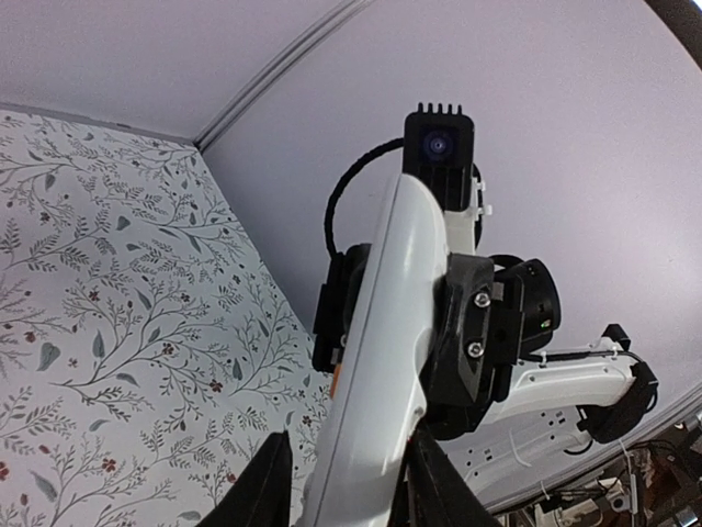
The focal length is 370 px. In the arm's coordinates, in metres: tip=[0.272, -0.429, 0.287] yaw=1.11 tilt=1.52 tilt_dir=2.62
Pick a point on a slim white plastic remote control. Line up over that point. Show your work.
Slim white plastic remote control: pixel (384, 275)
Spot straight below the gripper: (349, 451)
Offset right in the picture ~ -0.027 m, after correcting for the viewing angle (in raw pixels, the point is right of the landing spot)
Offset up in the picture ~ 0.023 m
Picture right, in the arm's axes = (cos(yaw), sin(yaw)) = (cos(1.11), sin(1.11)) = (0.445, 0.896)
Picture up, in the arm's axes = (-sin(yaw), cos(yaw)) = (-0.896, 0.445)
Move = offset right * picture right + offset up * picture up = -0.027 * (0.445, 0.896) + 0.023 * (-0.896, 0.445) = (-0.033, -0.014) m
New position = tip + move = (0.272, -0.429) + (-0.033, -0.014) = (0.239, -0.443) m
Length of the move = sqrt((-0.033)**2 + (-0.014)**2) = 0.036 m
Lined up to begin with (within 0.02 m)? 0.036 >= 0.02, so no
